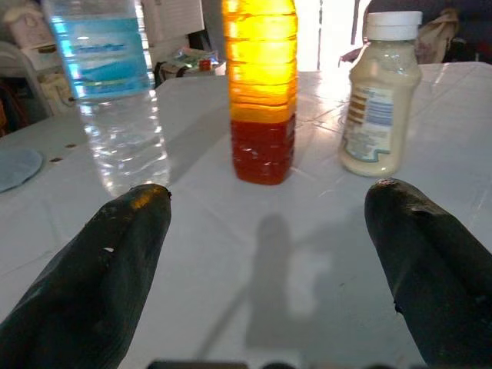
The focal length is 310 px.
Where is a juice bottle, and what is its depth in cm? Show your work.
Pixel: (261, 89)
Edges: (228, 92), (297, 92)
Apparent size = 297 - 228 = 69 px
Physical size ≈ 5.7 cm
Depth = focal length × physical size / apparent size = 310 × 5.7 / 69 = 25.6 cm
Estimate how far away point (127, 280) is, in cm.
6.9
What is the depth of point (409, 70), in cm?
24.3
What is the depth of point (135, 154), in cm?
26.4
